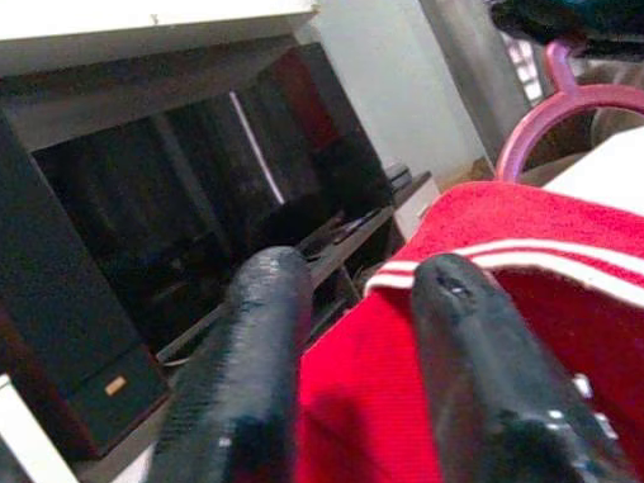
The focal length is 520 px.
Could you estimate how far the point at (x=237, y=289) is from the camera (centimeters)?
8.1 cm
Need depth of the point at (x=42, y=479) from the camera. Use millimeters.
988 mm
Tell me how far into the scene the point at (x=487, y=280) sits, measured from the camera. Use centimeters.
8.1 cm
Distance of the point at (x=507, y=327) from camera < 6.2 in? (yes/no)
yes
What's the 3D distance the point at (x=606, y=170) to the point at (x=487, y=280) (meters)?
0.934 m
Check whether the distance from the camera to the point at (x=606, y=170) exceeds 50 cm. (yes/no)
yes
